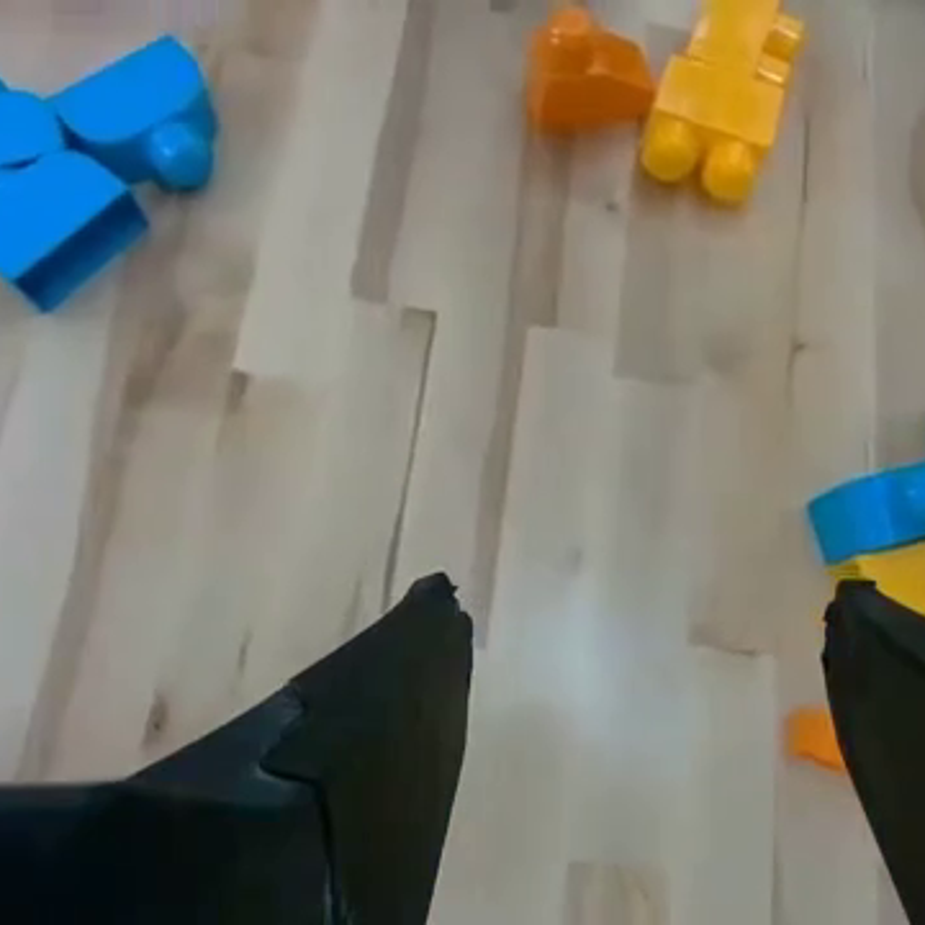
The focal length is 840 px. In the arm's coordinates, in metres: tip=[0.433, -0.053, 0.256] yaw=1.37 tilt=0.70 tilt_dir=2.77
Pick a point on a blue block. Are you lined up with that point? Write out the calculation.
Blue block: at (137, 111)
Spot straight below the gripper: (516, 716)
Offset right in the image ≈ -0.181 m
Offset up in the image ≈ 0.257 m
Image right, in the arm's axes = (cos(yaw), sin(yaw)) = (cos(1.37), sin(1.37)) = (0.199, 0.980)
Image up, in the arm's axes = (-sin(yaw), cos(yaw)) = (-0.980, 0.199)
Move = offset right · image right + offset up · image up = -0.181 · (0.199, 0.980) + 0.257 · (-0.980, 0.199) = (-0.288, -0.126) m
Goal = tip + move = (0.433, -0.053) + (-0.288, -0.126) = (0.145, -0.179) m
Length of the move = √((-0.288)² + (-0.126)²) = 0.314 m
Lined up (within 0.02 m)? 0.314 ≥ 0.02, so no
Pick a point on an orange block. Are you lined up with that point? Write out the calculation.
Orange block: at (587, 65)
Spot straight below the gripper: (516, 716)
Offset right in the image ≈ 0.023 m
Offset up in the image ≈ 0.301 m
Image right, in the arm's axes = (cos(yaw), sin(yaw)) = (cos(1.37), sin(1.37)) = (0.199, 0.980)
Image up, in the arm's axes = (-sin(yaw), cos(yaw)) = (-0.980, 0.199)
Move = offset right · image right + offset up · image up = 0.023 · (0.199, 0.980) + 0.301 · (-0.980, 0.199) = (-0.290, 0.082) m
Goal = tip + move = (0.433, -0.053) + (-0.290, 0.082) = (0.143, 0.029) m
Length of the move = √((-0.290)² + 0.082²) = 0.301 m
Lined up (within 0.02 m)? 0.301 ≥ 0.02, so no
